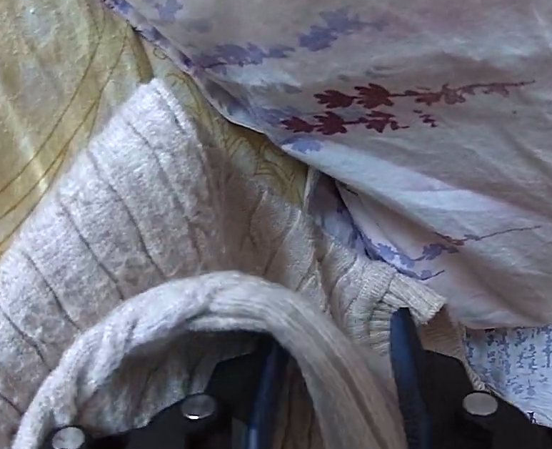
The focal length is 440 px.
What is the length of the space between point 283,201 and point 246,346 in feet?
0.202

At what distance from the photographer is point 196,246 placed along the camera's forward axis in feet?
0.338

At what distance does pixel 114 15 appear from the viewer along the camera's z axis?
10.9cm

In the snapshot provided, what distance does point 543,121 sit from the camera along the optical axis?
0.075 meters

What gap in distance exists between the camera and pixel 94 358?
0.076 meters

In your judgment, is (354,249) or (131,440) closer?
(131,440)

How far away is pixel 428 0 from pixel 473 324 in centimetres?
18.3

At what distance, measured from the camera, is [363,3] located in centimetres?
6.9

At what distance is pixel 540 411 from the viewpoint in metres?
0.328

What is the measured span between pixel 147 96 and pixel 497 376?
0.337 metres

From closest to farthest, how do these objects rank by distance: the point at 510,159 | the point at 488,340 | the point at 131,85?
the point at 510,159 → the point at 131,85 → the point at 488,340

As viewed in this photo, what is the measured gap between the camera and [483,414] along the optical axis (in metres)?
0.069

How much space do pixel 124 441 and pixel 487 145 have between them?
9.9 centimetres

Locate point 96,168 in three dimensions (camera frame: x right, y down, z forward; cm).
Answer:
(-3.9, -1.2, 8.8)

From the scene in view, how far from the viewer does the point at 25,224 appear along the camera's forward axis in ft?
0.291

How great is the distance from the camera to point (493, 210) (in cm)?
11.1

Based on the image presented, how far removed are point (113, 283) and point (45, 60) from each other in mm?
57

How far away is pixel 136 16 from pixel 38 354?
0.299ft

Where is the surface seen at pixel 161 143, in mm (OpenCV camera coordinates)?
(-25, -18, 93)

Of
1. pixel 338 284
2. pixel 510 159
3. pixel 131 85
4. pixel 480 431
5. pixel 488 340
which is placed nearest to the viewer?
pixel 480 431

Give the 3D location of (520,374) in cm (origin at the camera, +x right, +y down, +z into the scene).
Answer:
(19.4, 12.4, 30.0)

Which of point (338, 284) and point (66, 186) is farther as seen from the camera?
point (338, 284)

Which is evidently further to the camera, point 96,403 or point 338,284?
point 338,284
